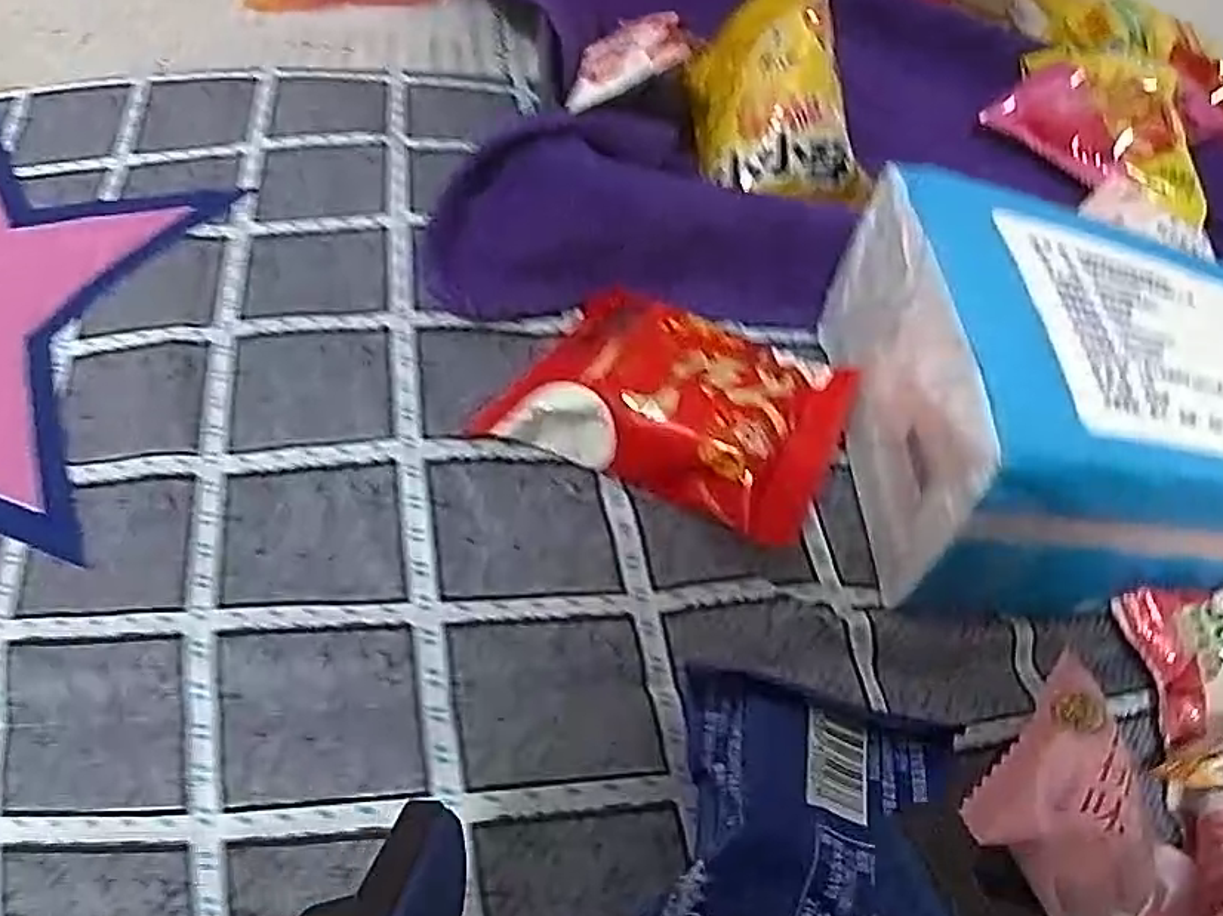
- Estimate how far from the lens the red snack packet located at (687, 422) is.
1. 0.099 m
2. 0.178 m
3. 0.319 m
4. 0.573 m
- 2.
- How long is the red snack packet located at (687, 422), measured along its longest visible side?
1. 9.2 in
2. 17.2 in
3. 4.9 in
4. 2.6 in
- 4.
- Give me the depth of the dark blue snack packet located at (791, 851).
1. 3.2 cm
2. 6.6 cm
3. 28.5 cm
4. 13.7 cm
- 4.
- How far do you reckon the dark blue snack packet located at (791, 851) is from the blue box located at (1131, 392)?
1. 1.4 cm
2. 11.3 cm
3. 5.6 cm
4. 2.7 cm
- 2.
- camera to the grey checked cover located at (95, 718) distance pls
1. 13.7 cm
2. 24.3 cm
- 1.
